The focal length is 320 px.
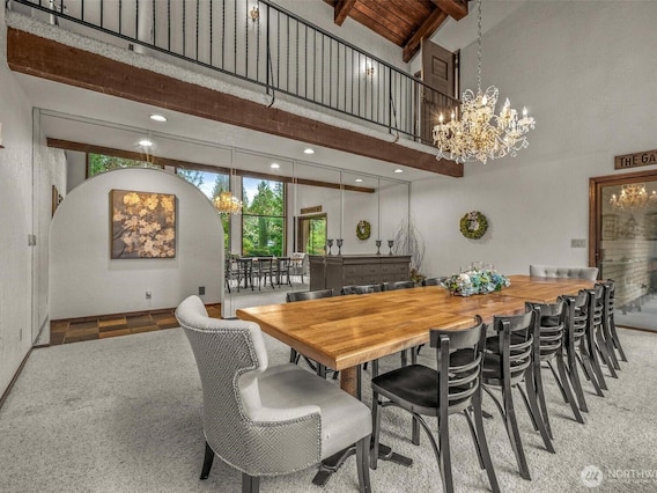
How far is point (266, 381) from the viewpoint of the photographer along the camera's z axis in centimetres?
169

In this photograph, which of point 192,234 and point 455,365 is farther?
point 192,234

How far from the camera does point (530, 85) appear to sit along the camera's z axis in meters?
5.74

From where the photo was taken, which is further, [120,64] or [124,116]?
[124,116]

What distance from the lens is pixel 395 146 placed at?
5.24m

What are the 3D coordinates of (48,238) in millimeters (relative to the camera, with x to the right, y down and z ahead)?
(-3576, -97, 3959)

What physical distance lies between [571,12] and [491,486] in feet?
22.4

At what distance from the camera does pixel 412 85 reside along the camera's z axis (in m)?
6.87

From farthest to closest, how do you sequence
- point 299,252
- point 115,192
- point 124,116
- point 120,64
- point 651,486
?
point 299,252
point 115,192
point 124,116
point 120,64
point 651,486

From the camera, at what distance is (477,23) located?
6312 mm

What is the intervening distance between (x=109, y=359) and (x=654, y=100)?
294 inches

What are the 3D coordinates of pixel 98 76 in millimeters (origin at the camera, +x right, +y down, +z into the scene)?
(-2004, -1476, 2725)

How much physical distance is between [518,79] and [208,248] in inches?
245

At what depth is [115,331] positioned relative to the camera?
4103mm

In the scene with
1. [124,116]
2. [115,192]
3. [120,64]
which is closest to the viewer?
[120,64]

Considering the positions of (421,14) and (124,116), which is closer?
(124,116)

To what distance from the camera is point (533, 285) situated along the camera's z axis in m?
3.58

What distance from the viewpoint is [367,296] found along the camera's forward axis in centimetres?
281

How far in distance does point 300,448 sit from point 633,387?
10.2 feet

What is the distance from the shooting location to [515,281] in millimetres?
3934

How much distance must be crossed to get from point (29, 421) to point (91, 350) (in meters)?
1.49

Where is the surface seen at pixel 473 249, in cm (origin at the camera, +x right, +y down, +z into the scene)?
(284, 5, 645)

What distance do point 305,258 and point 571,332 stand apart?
410 centimetres
